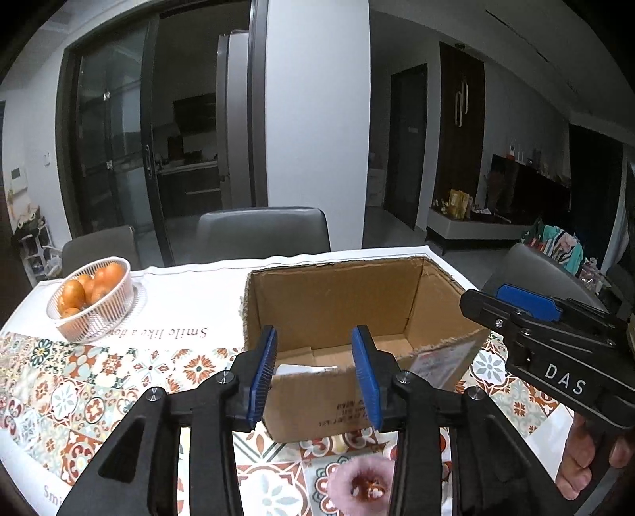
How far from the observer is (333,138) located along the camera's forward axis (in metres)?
1.20

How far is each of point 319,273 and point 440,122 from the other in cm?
250.4

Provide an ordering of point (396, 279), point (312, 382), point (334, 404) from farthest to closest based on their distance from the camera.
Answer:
point (396, 279)
point (334, 404)
point (312, 382)

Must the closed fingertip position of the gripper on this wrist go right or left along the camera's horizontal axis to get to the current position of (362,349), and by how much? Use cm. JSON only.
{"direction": "right", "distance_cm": 2.2}

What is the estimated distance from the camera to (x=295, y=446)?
0.23 m

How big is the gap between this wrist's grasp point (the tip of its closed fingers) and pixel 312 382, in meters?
0.05

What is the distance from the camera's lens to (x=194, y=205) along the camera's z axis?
2.95 m

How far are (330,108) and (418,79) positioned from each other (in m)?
1.96

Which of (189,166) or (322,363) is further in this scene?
(189,166)

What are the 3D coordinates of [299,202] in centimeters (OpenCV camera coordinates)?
(-8.5, -38.9, 136.3)

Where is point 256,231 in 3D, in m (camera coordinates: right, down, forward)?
(-0.153, -0.102, 0.626)

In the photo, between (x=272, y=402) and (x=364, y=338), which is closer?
(x=364, y=338)

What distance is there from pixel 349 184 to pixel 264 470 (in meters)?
1.39

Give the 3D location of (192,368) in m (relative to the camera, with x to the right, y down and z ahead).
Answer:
(-0.184, 0.148, 0.315)

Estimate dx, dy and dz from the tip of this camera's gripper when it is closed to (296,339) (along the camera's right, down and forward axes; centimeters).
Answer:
(-2.5, 6.1, 20.0)

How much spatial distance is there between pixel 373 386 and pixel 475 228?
2593mm

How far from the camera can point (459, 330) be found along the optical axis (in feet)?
0.78

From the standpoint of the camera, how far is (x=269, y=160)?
1213mm

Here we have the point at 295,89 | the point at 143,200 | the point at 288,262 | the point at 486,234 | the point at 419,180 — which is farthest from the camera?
the point at 419,180

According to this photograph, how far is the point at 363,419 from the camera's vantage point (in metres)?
0.22

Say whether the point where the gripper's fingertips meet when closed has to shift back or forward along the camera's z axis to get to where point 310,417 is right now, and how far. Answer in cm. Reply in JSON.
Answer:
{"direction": "forward", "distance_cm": 5.9}

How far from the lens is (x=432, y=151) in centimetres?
213.5

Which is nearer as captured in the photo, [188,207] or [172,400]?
[172,400]

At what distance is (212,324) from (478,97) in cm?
307.9

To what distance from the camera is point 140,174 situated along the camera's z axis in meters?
1.18

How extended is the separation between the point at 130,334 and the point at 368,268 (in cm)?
43.6

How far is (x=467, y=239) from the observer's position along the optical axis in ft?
7.13
